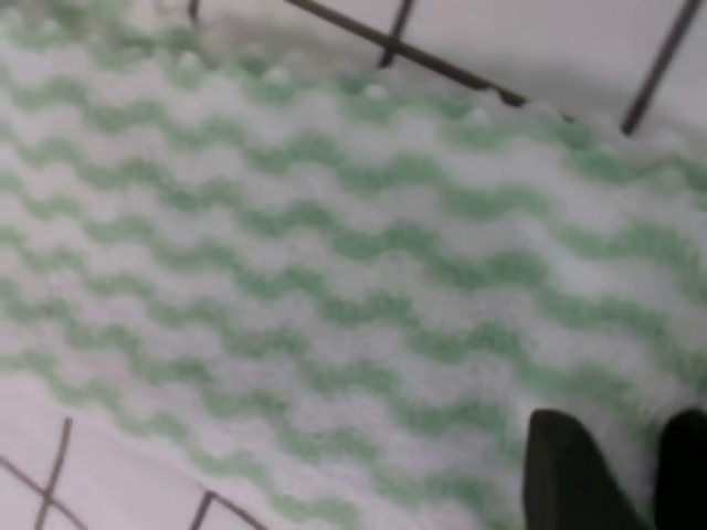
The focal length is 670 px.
Question: Is pixel <251, 342> more in the foreground than pixel <464, 172>?
Options: Yes | No
Answer: No

Question: How much extra distance from the camera does pixel <287, 144> have compared with pixel <676, 162>?
Options: 2.7 centimeters | 1.4 centimeters
Answer: 2.7 centimeters

Question: How far away from the viewer does pixel <182, 481> sit?
Options: 52.4 centimeters | 88.4 centimeters | 31.1 centimeters | 18.4 centimeters
Answer: 18.4 centimeters

Question: How far into the scene is pixel <352, 133>, counting from the camera?
Options: 14.9 centimeters | 25.5 centimeters
Answer: 14.9 centimeters

Question: Pixel <202, 180> — depth?
Options: 5.1 centimeters | 16.4 centimeters | 9.1 centimeters | 29.6 centimeters
Answer: 16.4 centimeters

